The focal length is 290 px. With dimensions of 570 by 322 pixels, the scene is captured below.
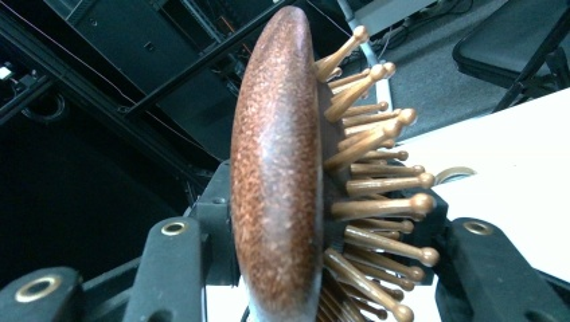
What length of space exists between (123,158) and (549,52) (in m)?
1.544

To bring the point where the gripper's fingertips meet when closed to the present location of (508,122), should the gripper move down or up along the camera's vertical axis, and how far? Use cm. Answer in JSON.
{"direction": "up", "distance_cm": 4.9}

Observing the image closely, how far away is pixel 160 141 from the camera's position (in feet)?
4.723

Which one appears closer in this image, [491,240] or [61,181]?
[491,240]

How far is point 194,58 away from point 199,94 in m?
0.192

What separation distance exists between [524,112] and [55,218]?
4.615ft

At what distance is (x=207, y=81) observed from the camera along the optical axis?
58.59 inches

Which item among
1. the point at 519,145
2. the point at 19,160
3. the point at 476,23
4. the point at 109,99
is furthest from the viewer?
the point at 476,23

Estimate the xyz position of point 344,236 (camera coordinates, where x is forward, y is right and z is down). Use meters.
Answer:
(0.074, 0.015, 0.020)

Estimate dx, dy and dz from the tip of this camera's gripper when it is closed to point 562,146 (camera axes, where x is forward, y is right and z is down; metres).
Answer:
(0.160, 0.252, -0.019)

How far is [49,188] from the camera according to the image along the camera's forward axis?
1.104m

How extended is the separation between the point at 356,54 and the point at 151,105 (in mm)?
1322

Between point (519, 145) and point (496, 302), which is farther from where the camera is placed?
point (519, 145)

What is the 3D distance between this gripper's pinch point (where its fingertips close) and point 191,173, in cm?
153.7

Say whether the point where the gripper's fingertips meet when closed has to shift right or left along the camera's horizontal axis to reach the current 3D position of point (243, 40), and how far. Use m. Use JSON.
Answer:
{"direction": "left", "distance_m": 0.142}

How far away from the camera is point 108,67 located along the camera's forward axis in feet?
4.291

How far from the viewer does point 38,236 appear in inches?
40.86

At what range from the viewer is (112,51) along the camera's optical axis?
132.5 cm

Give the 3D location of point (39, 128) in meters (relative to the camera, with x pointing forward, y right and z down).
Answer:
(1.129, -0.954, -0.126)

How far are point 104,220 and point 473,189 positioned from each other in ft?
4.632

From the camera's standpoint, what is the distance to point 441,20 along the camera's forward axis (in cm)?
162.1

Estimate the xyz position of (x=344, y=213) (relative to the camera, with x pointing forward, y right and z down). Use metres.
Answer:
(0.070, 0.014, 0.013)

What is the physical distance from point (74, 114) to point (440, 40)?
1.790 m

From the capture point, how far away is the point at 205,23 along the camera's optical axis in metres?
1.751

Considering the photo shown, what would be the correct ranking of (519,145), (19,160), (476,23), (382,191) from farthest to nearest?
1. (476,23)
2. (19,160)
3. (519,145)
4. (382,191)

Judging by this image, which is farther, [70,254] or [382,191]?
[70,254]

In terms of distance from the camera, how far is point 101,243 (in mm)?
1242
